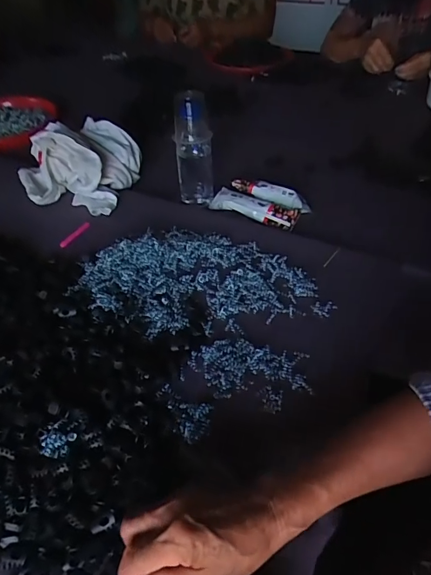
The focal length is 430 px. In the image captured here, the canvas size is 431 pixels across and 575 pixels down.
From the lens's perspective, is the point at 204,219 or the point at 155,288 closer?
the point at 155,288

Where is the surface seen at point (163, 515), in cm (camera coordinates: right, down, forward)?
(-3.8, 16.7, 31.7)

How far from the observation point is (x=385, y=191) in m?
0.80

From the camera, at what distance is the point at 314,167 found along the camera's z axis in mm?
870

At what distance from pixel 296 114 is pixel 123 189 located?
0.55 meters

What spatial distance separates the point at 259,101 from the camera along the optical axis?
1095 millimetres

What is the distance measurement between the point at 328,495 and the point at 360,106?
3.329ft

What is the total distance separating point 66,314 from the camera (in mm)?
519

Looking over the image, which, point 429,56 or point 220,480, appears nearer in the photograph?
point 220,480

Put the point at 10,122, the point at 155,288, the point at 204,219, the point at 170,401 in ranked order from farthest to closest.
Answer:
the point at 10,122 → the point at 204,219 → the point at 155,288 → the point at 170,401

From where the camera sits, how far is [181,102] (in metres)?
0.67

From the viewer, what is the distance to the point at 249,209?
2.384 ft

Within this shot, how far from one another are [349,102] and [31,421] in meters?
1.04

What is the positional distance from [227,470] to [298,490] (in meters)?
0.09

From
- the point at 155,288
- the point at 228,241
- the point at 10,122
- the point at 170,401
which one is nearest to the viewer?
the point at 170,401

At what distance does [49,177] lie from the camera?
29.96 inches

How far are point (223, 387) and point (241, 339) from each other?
0.07 metres

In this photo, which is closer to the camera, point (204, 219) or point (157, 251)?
point (157, 251)

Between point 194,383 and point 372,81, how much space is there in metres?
1.05

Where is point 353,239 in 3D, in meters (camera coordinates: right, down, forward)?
(0.281, -0.097, 0.880)

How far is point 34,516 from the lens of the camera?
35.8 cm

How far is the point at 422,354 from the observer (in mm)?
641

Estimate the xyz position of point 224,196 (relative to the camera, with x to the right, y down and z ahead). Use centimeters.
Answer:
(1.6, -15.9, 76.2)
